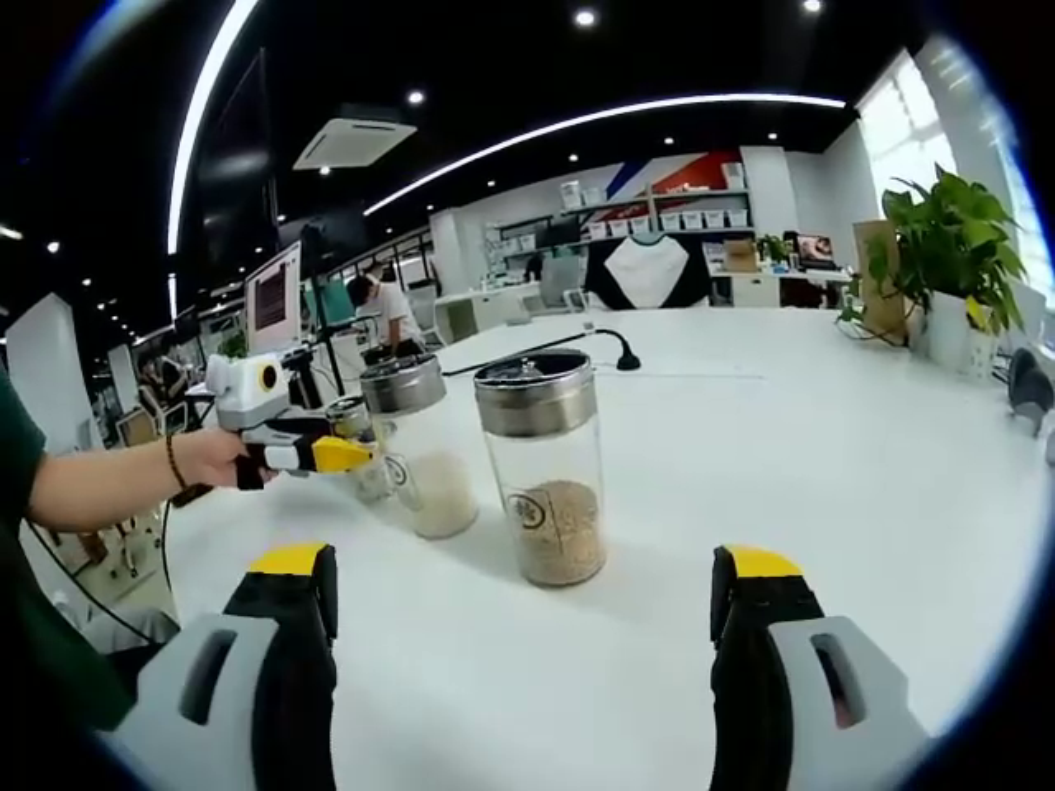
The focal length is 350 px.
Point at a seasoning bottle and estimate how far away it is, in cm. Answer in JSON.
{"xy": [536, 399], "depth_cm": 13.8}
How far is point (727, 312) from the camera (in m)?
0.81
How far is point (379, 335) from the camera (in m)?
2.29
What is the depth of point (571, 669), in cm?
12.2
